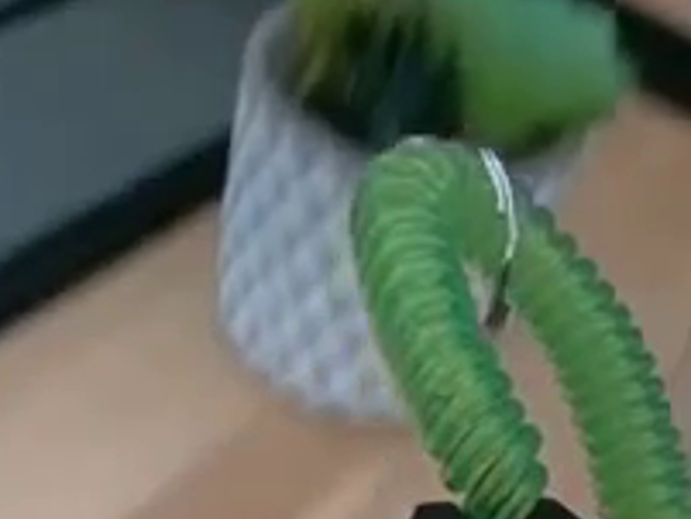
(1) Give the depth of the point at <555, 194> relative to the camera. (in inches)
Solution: Somewhere near 16.1 in.
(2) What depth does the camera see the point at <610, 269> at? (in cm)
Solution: I'd say 57.0 cm.
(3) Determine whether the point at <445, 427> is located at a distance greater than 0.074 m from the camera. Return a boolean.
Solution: true
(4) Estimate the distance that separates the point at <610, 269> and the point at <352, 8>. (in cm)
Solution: Just about 24.8 cm.
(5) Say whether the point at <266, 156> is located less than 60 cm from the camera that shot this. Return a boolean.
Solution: true
